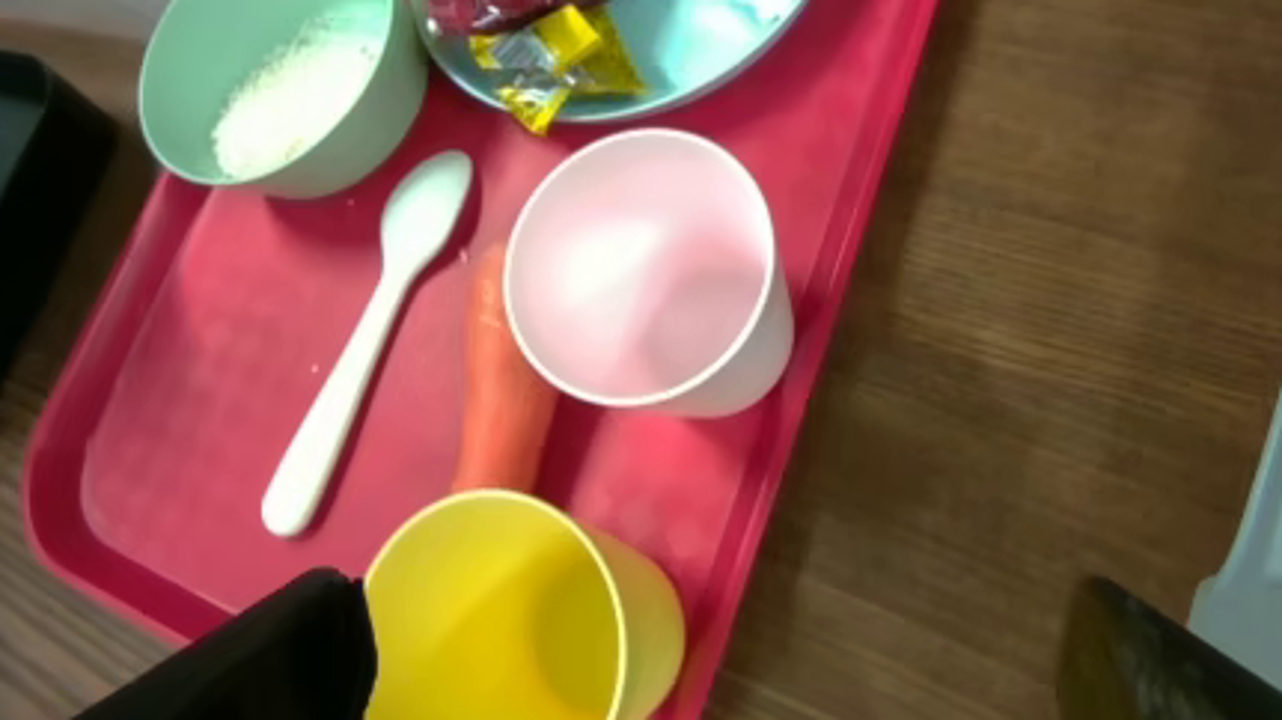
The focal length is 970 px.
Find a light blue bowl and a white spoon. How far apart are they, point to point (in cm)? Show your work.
Light blue bowl: pixel (691, 34), depth ≈ 37.0 cm
White spoon: pixel (426, 197), depth ≈ 37.6 cm
Gap across the image ≈ 12.0 cm
Depth gap = 37.6 - 37.0 = 0.6 cm
Straight-line distance = √(gap across the image² + depth gap²) = √(12.0² + 0.6²) = 12.0 cm
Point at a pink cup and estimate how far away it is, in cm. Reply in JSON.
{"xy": [643, 284], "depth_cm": 32.8}
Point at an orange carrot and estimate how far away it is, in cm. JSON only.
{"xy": [507, 391], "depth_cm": 31.5}
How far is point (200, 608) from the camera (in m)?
0.358
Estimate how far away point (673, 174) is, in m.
0.282
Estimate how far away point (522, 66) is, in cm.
34.0
